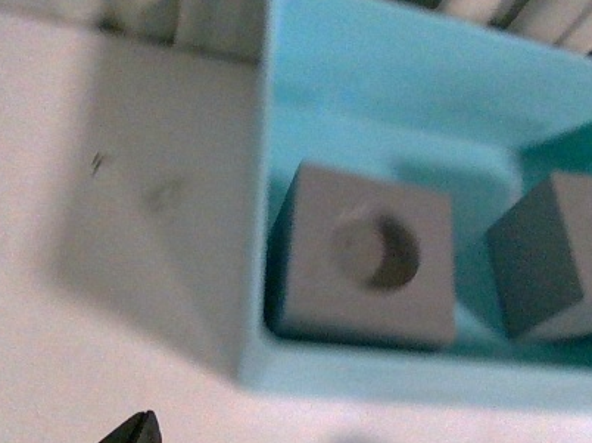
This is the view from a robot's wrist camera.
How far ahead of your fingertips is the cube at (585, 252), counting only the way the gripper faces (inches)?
It's 9.5in.
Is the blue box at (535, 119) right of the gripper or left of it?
right
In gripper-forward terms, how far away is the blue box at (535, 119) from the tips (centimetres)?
Still 38.1cm.
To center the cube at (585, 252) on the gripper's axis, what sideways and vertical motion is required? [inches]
It's 5.6in right and 3.4in down in the gripper's frame.
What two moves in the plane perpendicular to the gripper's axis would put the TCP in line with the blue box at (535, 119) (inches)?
You'd move 5.8in right and 1.6in down.
